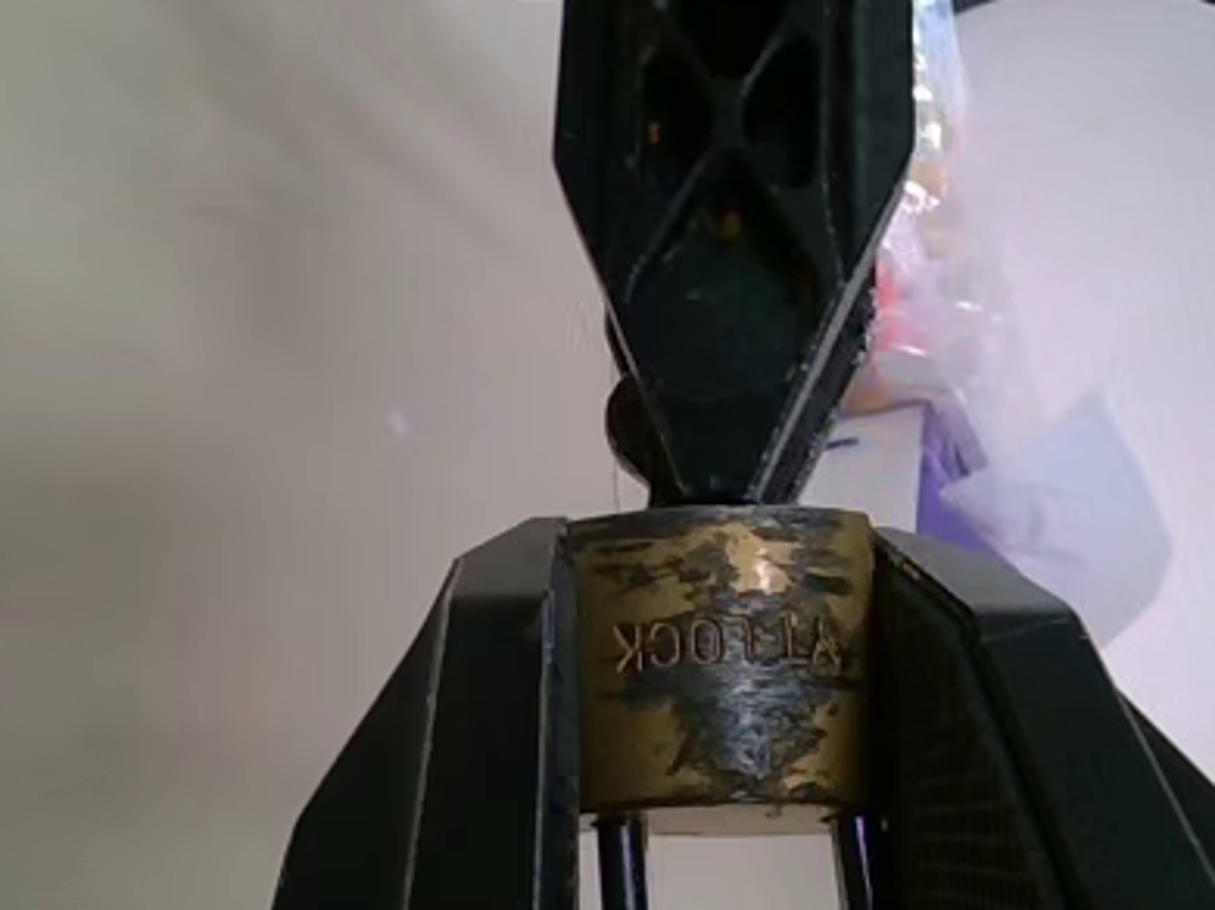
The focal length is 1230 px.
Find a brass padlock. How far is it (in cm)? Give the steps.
Position in the image: (730, 671)
Edge pixels: (724, 509), (724, 805)
Size in the image = 805 - 509 = 296 px
True size ~ 2.1 cm
Depth = focal length * true size / size in the image = 1230 * 2.1 / 296 = 8.7 cm
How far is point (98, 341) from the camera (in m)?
0.20
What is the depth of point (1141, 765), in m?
0.06
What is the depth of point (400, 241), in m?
0.30
